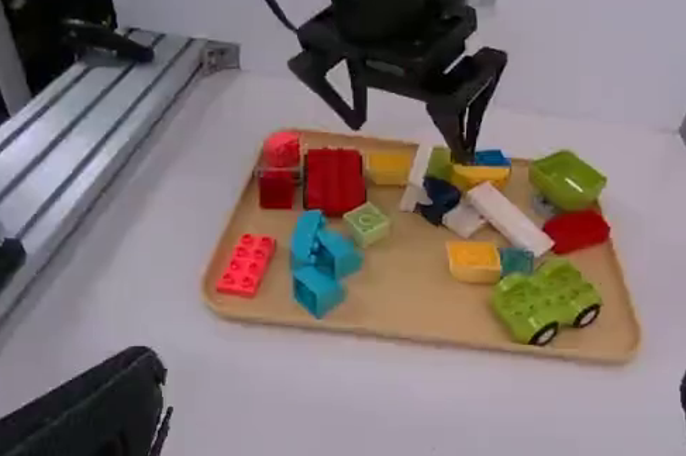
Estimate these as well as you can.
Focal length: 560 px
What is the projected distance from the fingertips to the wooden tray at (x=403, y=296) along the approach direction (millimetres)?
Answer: 323 mm
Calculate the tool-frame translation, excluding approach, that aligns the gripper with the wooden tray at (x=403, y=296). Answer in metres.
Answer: left: 0.02 m, down: 0.24 m
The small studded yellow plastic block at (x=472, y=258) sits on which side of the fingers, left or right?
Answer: right
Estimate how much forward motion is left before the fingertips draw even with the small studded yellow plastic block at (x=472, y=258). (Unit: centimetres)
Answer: 35 cm
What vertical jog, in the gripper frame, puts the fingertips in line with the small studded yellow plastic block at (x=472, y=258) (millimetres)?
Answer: down: 220 mm
